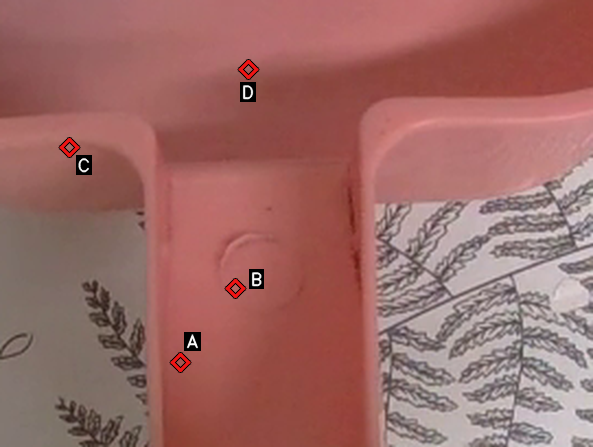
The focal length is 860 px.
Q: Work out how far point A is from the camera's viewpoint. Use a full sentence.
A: From the viewpoint of this photo, point A is 9 cm away.
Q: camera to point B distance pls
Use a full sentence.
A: From where the picture was taken, point B is about 10 cm away.
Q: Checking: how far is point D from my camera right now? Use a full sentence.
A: The z-distance from the camera to point D is 14 cm.
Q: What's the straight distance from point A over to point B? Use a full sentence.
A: Measured in 3D, the distance from point A to point B is 1 cm.
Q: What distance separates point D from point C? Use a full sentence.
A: The vector from point D to point C has a length of 5 cm.
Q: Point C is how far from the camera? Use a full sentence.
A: In this image, the depth of point C is roughly 10 cm.
